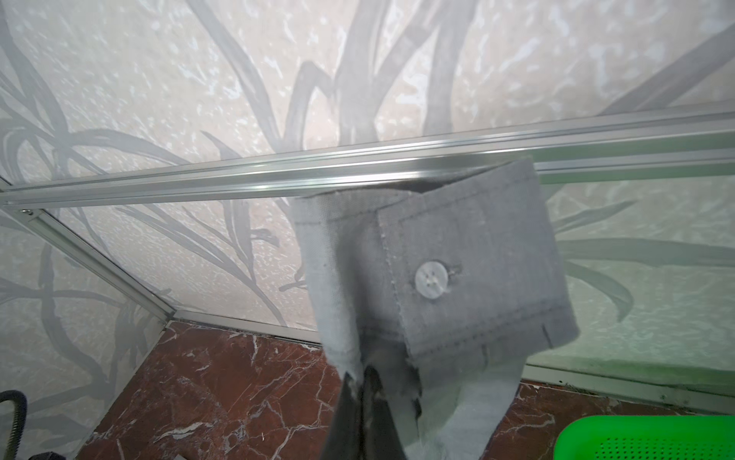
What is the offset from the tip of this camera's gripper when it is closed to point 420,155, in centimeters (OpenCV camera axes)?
(5.3, -11.0, 12.0)

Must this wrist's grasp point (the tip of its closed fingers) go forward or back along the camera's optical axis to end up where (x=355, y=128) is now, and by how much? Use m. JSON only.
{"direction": "forward", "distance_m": 0.145}

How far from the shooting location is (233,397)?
0.516m

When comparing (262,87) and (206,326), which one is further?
(206,326)

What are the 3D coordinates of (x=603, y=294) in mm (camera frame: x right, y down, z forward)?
(288, 68, 302)

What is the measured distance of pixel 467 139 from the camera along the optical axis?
8.05 inches

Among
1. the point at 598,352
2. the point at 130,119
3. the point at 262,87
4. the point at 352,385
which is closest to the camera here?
the point at 352,385

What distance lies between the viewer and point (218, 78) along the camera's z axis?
0.789ft

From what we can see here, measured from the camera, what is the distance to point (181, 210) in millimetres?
404

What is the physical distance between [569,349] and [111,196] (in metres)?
0.686

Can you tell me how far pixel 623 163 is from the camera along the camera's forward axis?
0.561 feet

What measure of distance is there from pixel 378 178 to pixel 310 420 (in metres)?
0.428

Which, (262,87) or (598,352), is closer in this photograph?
(262,87)

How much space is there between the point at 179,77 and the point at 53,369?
69.4 cm

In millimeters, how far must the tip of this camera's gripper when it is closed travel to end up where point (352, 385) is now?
13

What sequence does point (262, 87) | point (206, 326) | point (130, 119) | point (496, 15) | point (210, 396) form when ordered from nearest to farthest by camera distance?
point (496, 15), point (262, 87), point (130, 119), point (210, 396), point (206, 326)

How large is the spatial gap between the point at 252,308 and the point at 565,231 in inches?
23.17

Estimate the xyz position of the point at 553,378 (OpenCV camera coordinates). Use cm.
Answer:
(30.7, 21.4, 40.5)

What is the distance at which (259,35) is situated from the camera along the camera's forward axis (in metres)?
0.207

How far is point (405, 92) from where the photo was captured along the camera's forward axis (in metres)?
0.208

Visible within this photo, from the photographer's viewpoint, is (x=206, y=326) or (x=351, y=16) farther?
(x=206, y=326)

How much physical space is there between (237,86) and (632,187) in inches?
13.92

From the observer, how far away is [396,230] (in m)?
0.092

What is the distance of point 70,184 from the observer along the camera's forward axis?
38.6 cm

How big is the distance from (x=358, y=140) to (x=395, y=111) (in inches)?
1.73

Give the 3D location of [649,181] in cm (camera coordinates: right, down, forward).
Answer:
(23.6, -3.8, 20.9)

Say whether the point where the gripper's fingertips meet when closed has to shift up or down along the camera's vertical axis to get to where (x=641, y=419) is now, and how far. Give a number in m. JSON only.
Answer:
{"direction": "down", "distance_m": 0.141}
